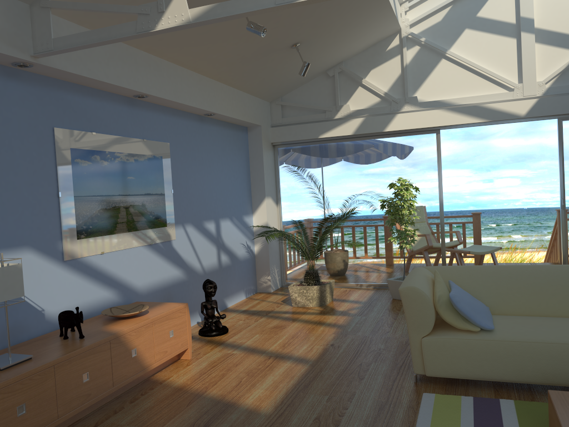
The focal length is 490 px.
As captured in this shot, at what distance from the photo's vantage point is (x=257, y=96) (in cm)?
631

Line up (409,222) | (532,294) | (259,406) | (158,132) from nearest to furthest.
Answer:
(259,406) → (532,294) → (158,132) → (409,222)

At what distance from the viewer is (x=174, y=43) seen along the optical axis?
13.8ft

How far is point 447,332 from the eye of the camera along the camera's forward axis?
3175 mm

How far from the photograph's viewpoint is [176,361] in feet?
13.0

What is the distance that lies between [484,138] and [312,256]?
8076 mm

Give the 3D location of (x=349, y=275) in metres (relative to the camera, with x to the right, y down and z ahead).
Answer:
(0.86, 0.83, 6.58)

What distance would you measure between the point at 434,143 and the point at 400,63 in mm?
1086

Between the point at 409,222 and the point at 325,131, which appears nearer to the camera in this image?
the point at 409,222

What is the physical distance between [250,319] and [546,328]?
2.93 meters

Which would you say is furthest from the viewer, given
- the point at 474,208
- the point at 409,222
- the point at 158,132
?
the point at 474,208

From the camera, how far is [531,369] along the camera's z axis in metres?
2.93

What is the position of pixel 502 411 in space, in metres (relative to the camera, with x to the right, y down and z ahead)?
(1.22, 1.10, 2.75)

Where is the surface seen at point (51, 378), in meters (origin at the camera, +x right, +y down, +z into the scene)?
(-1.27, 0.90, 2.68)

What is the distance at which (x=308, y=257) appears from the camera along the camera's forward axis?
223 inches

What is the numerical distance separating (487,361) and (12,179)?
3168 mm

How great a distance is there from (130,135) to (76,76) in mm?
834

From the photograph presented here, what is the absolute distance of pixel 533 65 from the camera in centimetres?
560

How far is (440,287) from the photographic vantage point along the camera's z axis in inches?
132

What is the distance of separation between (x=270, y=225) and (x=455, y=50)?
3.16m

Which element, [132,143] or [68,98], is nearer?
[68,98]

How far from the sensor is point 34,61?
3.07 meters

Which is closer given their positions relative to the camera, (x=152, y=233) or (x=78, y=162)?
(x=78, y=162)
